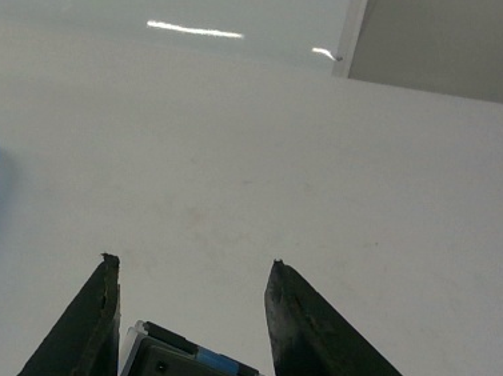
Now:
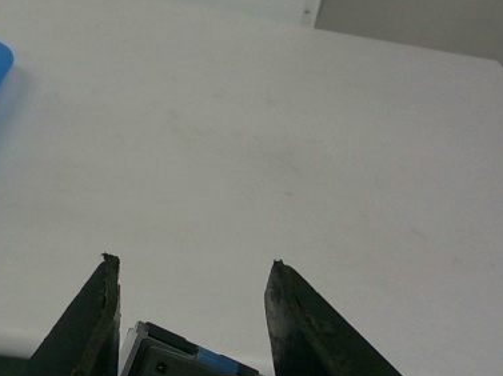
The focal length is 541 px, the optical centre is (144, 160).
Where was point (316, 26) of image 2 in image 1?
[351, 76]
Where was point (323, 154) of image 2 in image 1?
[381, 261]
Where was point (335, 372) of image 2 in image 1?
on the gripper
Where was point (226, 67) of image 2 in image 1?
[254, 137]
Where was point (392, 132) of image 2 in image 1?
[458, 222]
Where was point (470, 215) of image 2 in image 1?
out of view
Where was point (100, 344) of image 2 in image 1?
on the gripper
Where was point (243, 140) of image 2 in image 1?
[284, 246]
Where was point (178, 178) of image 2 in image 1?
[208, 312]
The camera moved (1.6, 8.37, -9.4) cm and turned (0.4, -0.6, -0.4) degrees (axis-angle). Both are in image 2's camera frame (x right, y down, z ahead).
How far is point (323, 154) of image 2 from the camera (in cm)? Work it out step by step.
Match in image 1: (381, 261)
Lens distortion: small
Corrected for the turn = (381, 261) rotated by (-0.4, 0.6, 0.4) degrees = (387, 267)
Parallax in y = 267 - 154 = 113 px
Pixels from centre = 267 - 160 = 107 px
Depth = (focal length × move down - pixels from centre × move ahead) / parallax = (541 × 8.37 - 107 × (-9.4)) / 113 = (4528.17 - (-1005.8)) / 113 = 5533.97 / 113 = 49.0 cm
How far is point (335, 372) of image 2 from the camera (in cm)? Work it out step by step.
Match in image 1: it moves with the camera, so can't triangulate
Depth by eye ≈ 7.2 cm
